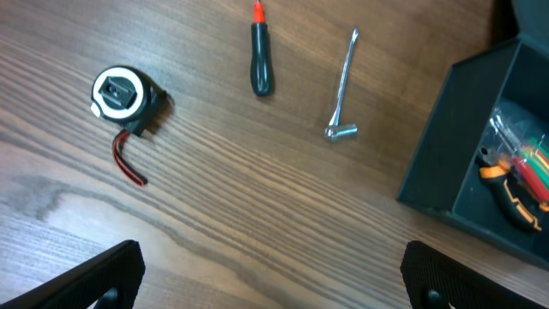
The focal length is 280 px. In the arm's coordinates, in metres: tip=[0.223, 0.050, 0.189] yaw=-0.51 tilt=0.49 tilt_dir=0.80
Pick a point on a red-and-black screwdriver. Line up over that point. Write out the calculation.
Red-and-black screwdriver: pixel (262, 69)
Spot straight below the gripper: (247, 189)
Offset right in the picture ≈ 0.012 m
Offset up in the picture ≈ 0.125 m
Picture right, in the arm's axes = (cos(yaw), sin(yaw)) = (cos(-0.51), sin(-0.51)) = (0.873, -0.488)
Picture up, in the arm's axes = (-sin(yaw), cos(yaw)) = (0.488, 0.873)
Move = offset right · picture right + offset up · picture up = 0.012 · (0.873, -0.488) + 0.125 · (0.488, 0.873) = (0.071, 0.103) m
Target = tip + move = (0.223, 0.050) + (0.071, 0.103) = (0.294, 0.153) m
Distance to move = √(0.071² + 0.103²) = 0.125 m
Lined up already (within 0.02 m)? 0.125 ≥ 0.02, so no
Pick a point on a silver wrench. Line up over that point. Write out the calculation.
Silver wrench: pixel (336, 131)
Spot straight below the gripper: (247, 189)
Offset right in the picture ≈ 0.094 m
Offset up in the picture ≈ 0.064 m
Picture right, in the arm's axes = (cos(yaw), sin(yaw)) = (cos(-0.51), sin(-0.51)) = (0.873, -0.488)
Picture up, in the arm's axes = (-sin(yaw), cos(yaw)) = (0.488, 0.873)
Move = offset right · picture right + offset up · picture up = 0.094 · (0.873, -0.488) + 0.064 · (0.488, 0.873) = (0.113, 0.010) m
Target = tip + move = (0.223, 0.050) + (0.113, 0.010) = (0.336, 0.060) m
Distance to move = √(0.113² + 0.010²) = 0.113 m
Lined up already (within 0.02 m)? 0.113 ≥ 0.02, so no
